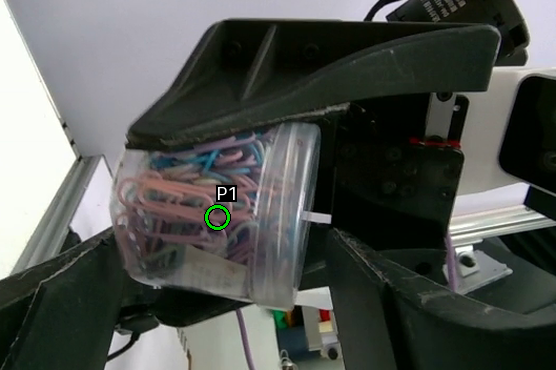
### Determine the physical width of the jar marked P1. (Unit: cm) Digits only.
5.3

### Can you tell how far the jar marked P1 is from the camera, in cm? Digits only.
10.6

